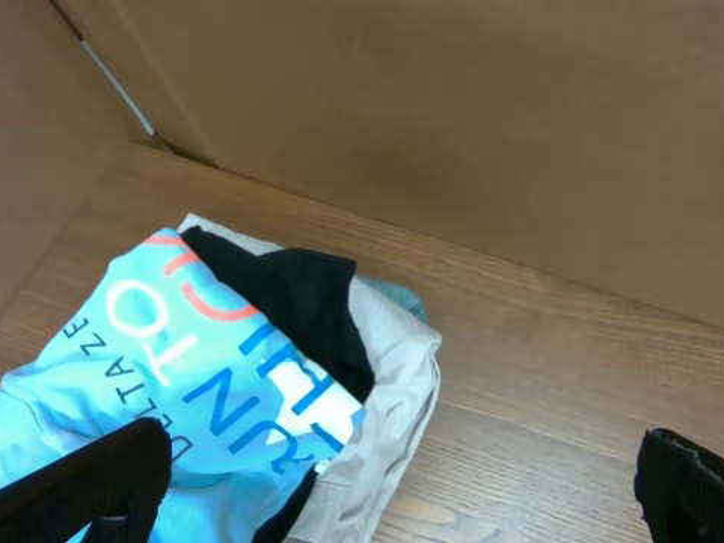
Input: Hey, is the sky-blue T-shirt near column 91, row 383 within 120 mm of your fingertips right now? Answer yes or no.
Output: no
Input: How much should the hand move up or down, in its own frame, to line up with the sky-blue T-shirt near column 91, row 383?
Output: 107 mm down
